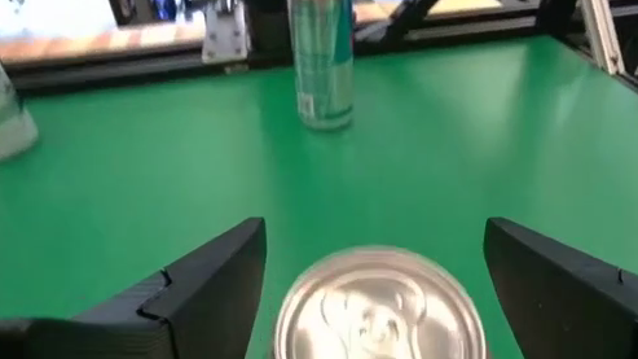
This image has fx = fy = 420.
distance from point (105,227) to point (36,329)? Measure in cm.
31.7
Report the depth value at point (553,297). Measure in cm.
7.7
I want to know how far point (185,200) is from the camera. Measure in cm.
34.3
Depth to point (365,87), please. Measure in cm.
46.7
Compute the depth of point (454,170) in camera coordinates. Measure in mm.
355
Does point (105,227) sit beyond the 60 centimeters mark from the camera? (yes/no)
no
